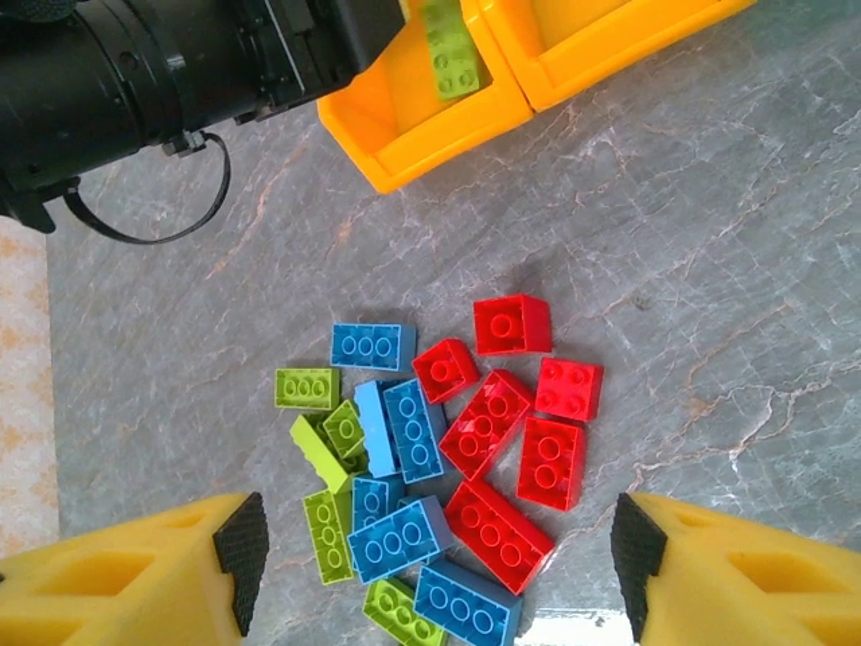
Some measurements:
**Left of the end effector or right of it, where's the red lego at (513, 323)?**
right

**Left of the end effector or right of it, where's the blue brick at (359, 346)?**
left

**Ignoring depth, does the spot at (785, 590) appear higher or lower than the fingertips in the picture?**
lower

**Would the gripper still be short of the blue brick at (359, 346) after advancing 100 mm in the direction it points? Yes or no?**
yes

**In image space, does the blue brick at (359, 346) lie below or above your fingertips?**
above

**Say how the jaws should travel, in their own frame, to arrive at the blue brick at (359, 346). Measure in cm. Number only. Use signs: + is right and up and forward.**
-5.5, -11.1, 26.3

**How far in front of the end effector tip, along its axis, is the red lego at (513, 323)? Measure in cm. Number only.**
19.7

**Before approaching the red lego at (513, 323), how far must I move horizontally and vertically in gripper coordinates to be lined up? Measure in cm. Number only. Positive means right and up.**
4.3, -6.0

